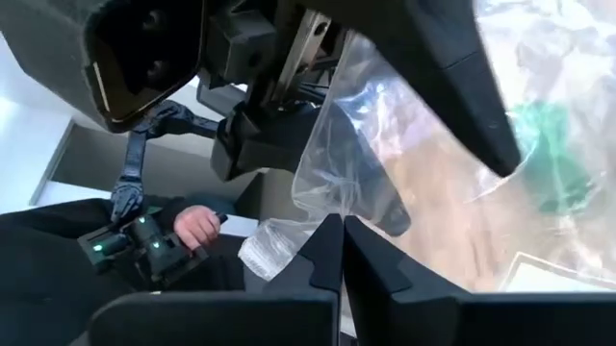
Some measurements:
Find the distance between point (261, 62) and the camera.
0.124 m

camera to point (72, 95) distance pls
0.094 m

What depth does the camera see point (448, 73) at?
0.079 m

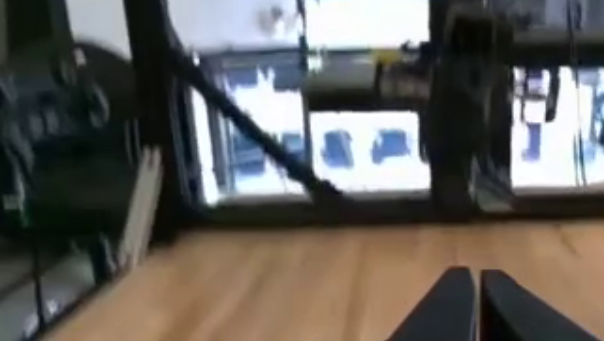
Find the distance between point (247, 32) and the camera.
3.413 m

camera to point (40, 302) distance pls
0.650 m

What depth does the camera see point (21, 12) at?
3.136 m

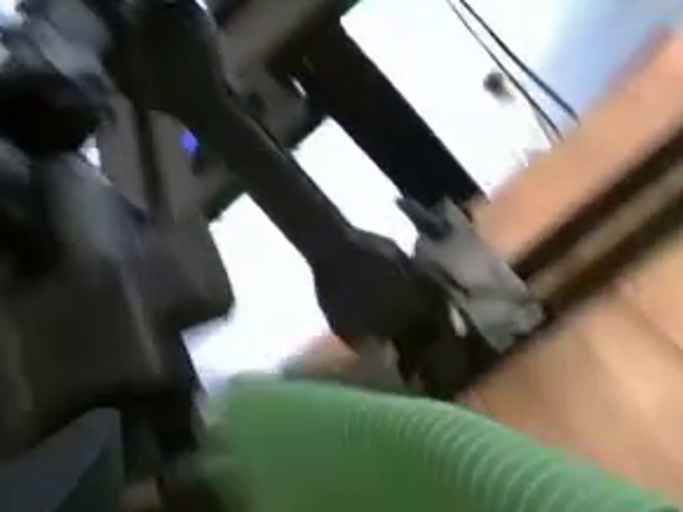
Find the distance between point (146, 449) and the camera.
0.214 m

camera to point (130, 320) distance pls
0.181 m

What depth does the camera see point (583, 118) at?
0.782 m

